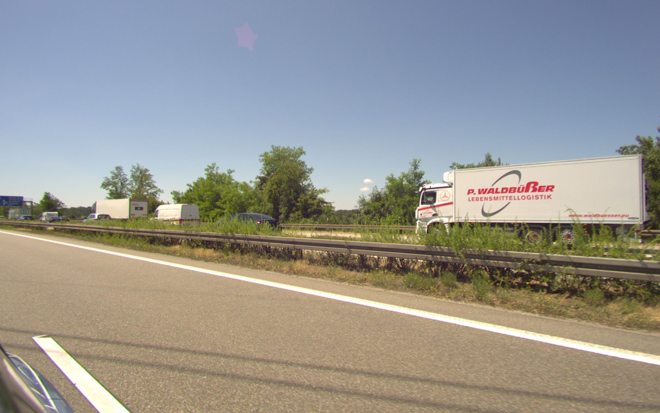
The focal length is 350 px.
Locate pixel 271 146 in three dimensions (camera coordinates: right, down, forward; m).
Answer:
(-8.72, -8.62, 52.60)

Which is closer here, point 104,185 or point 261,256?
point 261,256

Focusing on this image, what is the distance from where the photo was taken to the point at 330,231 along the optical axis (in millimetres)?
9927

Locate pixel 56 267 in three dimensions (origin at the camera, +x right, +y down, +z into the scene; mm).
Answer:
(-7408, 1615, 9450)

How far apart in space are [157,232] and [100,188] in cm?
7677

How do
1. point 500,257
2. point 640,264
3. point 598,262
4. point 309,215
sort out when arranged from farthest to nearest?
point 309,215 → point 500,257 → point 598,262 → point 640,264

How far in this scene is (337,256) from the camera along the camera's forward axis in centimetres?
935

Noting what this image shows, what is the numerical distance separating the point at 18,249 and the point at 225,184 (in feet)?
131

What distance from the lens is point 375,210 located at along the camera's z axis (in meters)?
33.9

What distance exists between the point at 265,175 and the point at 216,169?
362 inches

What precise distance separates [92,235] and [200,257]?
42.2ft

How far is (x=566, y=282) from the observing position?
5984mm

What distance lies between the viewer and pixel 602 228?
6.10m

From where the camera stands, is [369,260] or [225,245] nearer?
[369,260]

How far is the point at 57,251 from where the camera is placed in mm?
14140

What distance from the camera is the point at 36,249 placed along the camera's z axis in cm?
1475

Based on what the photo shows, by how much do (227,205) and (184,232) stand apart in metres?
36.9

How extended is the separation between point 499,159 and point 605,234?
86.3 ft

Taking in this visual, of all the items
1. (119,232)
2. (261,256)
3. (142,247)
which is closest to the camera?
(261,256)

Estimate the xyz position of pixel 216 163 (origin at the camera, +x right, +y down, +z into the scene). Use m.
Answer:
(-18.13, -6.60, 56.07)

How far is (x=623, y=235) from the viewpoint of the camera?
5767mm

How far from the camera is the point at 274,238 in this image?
10.6 meters

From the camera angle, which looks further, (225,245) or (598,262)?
(225,245)
